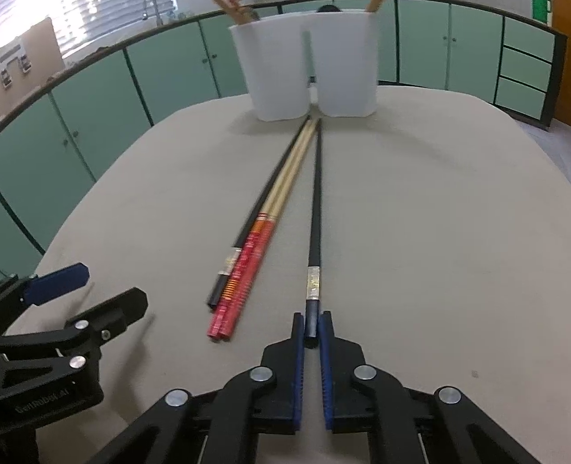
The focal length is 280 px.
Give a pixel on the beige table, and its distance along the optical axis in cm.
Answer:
[444, 236], 14.5 cm

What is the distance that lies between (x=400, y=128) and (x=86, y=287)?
320 mm

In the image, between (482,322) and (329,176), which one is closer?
(482,322)

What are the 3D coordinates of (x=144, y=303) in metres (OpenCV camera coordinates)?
(-0.080, 0.038, 0.137)

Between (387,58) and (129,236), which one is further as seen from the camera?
(387,58)

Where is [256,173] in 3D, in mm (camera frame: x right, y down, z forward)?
(-24, -49, 225)

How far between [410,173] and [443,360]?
141 millimetres

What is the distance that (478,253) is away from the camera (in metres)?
0.131

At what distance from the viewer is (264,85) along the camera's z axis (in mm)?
264

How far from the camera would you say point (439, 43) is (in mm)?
1285

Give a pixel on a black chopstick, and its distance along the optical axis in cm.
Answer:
[316, 205], 18.1 cm

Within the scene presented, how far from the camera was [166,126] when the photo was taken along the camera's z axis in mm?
389

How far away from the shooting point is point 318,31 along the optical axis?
20.7 cm

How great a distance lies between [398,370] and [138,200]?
0.845 feet

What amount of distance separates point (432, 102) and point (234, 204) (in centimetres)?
28.4

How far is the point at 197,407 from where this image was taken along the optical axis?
6.6 centimetres

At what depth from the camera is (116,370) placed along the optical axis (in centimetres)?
12.4

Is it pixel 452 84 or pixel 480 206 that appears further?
pixel 452 84

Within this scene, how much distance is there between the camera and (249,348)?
12.3 centimetres
